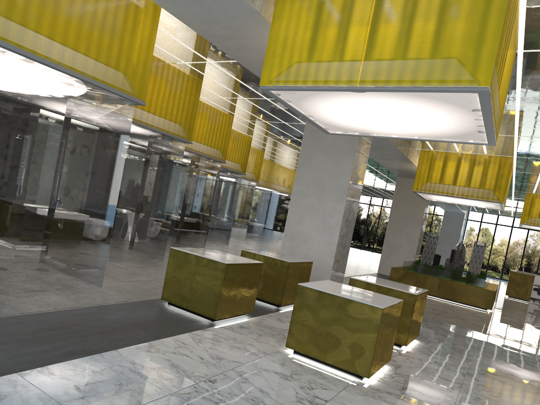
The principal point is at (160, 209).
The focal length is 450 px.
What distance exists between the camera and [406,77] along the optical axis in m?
5.97

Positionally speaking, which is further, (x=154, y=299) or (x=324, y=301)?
(x=154, y=299)

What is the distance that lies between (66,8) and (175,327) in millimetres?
5570

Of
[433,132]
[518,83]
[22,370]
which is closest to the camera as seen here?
[22,370]

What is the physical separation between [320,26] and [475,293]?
1567 cm

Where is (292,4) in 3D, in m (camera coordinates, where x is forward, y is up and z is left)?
(7.05, 3.21, -2.08)

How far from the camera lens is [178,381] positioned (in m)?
5.39

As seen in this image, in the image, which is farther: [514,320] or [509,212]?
[509,212]

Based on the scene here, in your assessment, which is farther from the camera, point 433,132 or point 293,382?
point 433,132

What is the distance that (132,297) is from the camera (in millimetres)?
9031

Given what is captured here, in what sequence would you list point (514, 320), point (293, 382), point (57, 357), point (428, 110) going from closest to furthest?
point (57, 357)
point (293, 382)
point (428, 110)
point (514, 320)

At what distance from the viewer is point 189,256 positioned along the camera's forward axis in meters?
8.56

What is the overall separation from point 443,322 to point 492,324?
9.37ft

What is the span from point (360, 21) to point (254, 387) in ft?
17.2

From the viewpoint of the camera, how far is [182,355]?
6.28 metres

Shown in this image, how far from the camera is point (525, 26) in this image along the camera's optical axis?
7222 mm

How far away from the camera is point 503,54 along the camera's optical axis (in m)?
6.08

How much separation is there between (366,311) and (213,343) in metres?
2.33

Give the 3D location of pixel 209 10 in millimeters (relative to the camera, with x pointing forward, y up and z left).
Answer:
(7620, 3371, -842)

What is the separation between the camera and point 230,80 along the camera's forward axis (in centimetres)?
1368

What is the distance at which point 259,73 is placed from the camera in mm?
10594

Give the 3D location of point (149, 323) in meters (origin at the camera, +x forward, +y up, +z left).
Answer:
(7.49, -1.90, 0.19)

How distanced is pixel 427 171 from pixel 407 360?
1283cm
